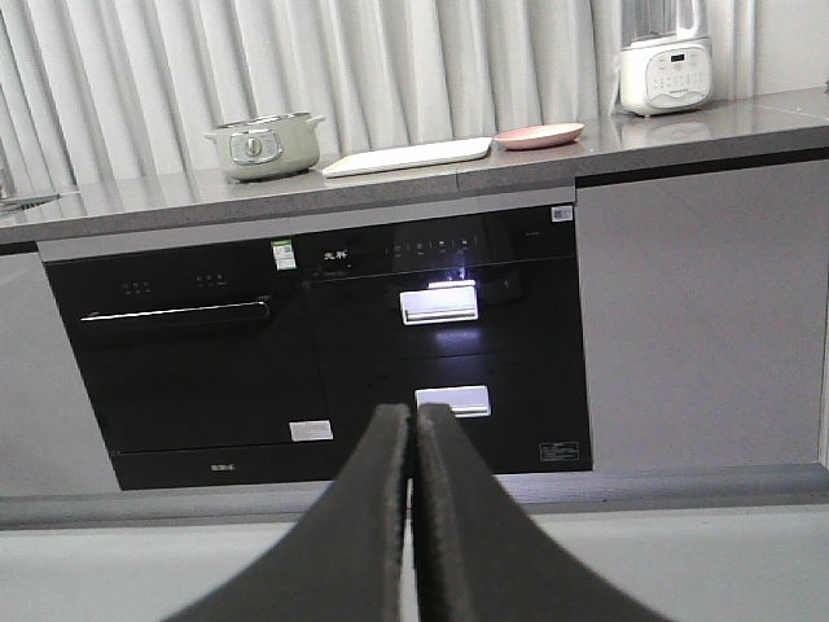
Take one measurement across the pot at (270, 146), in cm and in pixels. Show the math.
True size ≈ 23.7 cm
Edge pixels: (218, 154), (317, 140)
Apparent size = √((317 - 218)² + (154 - 140)²) = 100 px
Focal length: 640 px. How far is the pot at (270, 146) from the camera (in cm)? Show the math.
Distance = focal length × true size / apparent size = 640 × 23.7 / 100 = 151.7 cm
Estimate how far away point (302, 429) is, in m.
1.532
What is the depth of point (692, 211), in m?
1.232
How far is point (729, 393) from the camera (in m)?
1.356
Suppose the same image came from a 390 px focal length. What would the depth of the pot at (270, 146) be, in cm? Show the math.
Distance = focal length × true size / apparent size = 390 × 23.7 / 100 = 92.4 cm
